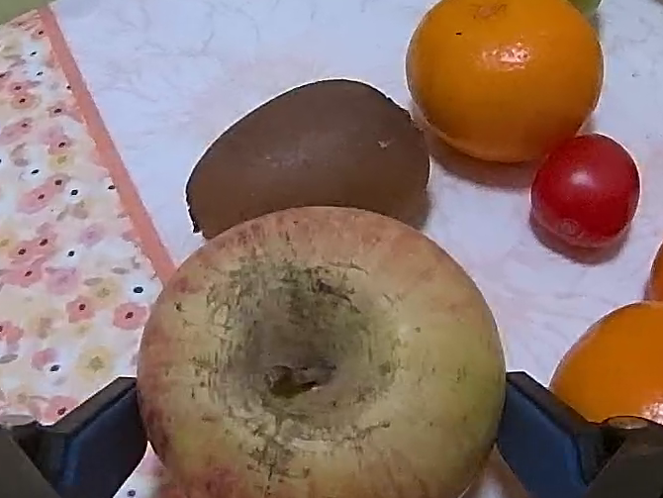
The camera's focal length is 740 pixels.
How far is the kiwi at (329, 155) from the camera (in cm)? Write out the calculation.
Actual size ≈ 6.2 cm
Endpoints: (196, 164), (428, 150)
Apparent size = √((428 − 196)² + (164 − 150)²) = 232 px
Distance = focal length × actual size ÷ apparent size = 740 × 6.2 ÷ 232 = 19.8 cm
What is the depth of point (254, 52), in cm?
25.7
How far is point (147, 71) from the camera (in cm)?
25.5
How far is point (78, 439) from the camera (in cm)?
11.0
